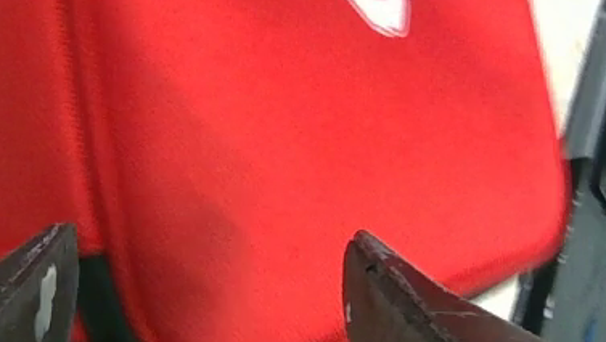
> the depth at the spot at (354, 246) in cm?
14.2 cm
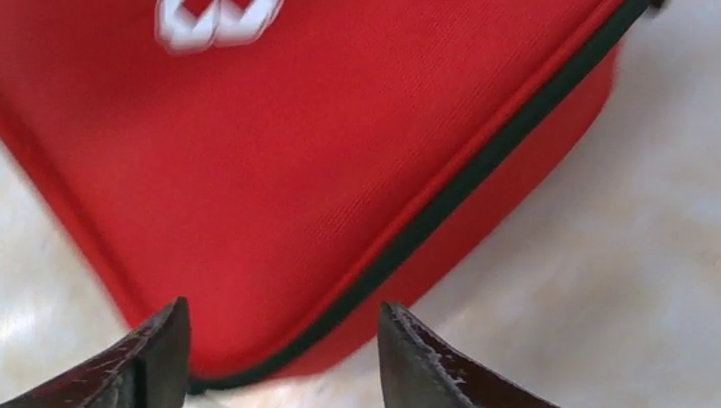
> the depth at the spot at (279, 262) in cm?
18.8 cm
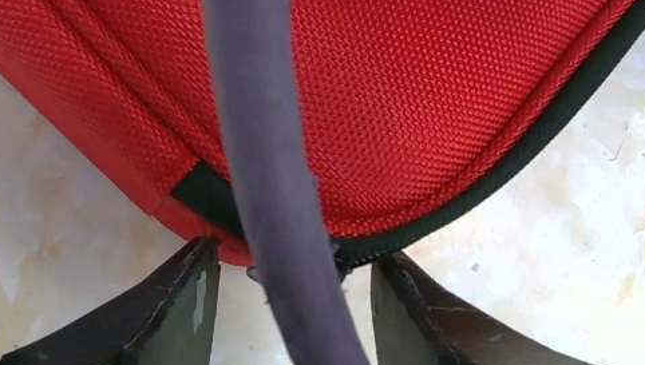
> the depth at the spot at (3, 88) in cm?
18.5 cm
